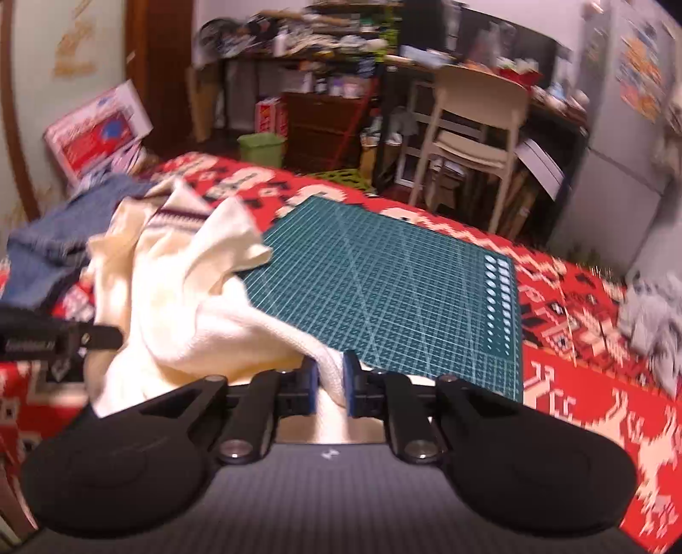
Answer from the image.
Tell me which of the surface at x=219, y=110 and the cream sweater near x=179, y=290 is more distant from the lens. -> surface at x=219, y=110
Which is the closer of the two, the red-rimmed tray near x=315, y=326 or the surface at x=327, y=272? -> not in frame
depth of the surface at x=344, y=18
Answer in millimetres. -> 1438
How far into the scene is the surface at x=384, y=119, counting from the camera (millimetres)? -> 1376
